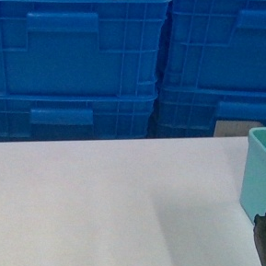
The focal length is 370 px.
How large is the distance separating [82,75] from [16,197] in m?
0.224

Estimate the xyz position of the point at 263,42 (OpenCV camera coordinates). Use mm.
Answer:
(209, -148, 636)

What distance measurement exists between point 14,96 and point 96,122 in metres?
0.144

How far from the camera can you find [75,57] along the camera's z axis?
0.569m

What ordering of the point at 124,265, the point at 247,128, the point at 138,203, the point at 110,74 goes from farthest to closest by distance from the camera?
the point at 247,128 → the point at 110,74 → the point at 138,203 → the point at 124,265

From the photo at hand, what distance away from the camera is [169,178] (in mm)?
529

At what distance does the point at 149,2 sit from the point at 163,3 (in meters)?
0.021

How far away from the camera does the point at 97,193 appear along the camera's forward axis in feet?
1.601

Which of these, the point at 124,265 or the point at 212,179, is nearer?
the point at 124,265

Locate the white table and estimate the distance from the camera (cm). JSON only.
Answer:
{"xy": [51, 210], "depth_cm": 45.4}

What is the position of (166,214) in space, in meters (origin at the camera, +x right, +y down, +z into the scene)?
(0.039, 0.099, 0.467)

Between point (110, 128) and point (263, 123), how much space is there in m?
0.282

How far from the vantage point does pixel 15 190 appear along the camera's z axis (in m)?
0.477

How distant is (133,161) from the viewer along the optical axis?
55.5 cm

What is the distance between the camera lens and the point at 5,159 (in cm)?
52.8

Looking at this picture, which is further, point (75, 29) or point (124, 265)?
point (75, 29)

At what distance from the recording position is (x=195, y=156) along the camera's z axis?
1.900 feet

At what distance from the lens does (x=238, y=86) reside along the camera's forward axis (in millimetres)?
677
